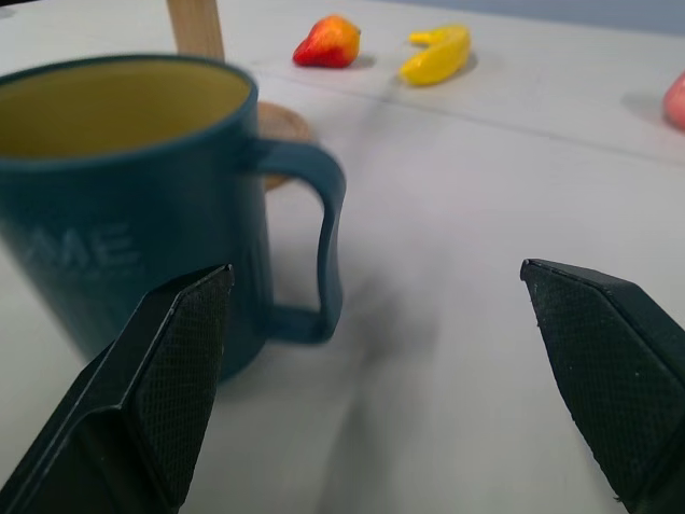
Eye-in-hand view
Operator: Is the surface at (350, 461) further back in the scene than the surface at (378, 82)?
Robot: no
Operator: What is the true 3D distance from the surface at (378, 82) to the surface at (69, 328)?
Robot: about 36.7 centimeters
Operator: depth of the surface at (347, 365) relative to the surface at (339, 489), how much more
Robot: about 3.5 centimeters
Operator: Is the surface at (69, 328) or the surface at (348, 33) the nearer one?
Robot: the surface at (69, 328)
Operator: The surface at (400, 467) is how far from the camera?
Robot: about 13.7 centimeters
